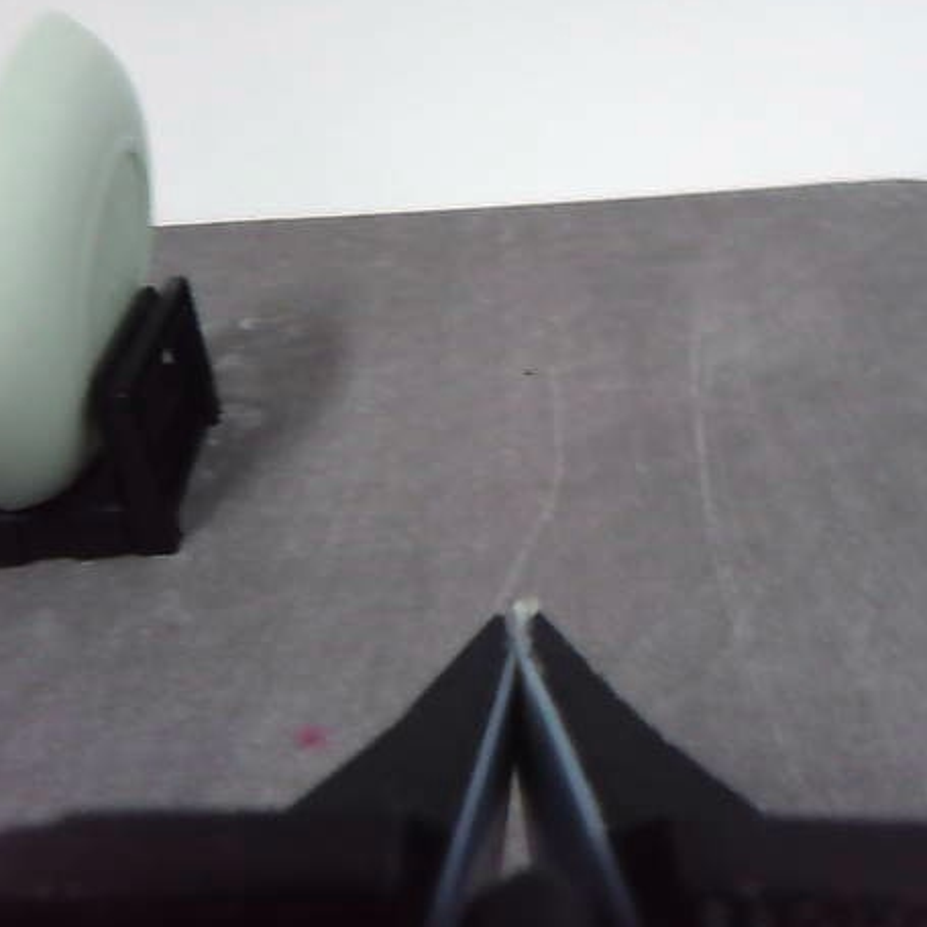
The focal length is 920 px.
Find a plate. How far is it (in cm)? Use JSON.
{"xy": [53, 253], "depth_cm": 31.0}
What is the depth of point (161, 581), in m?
0.38
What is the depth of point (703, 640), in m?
0.34
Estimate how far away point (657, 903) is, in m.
0.06
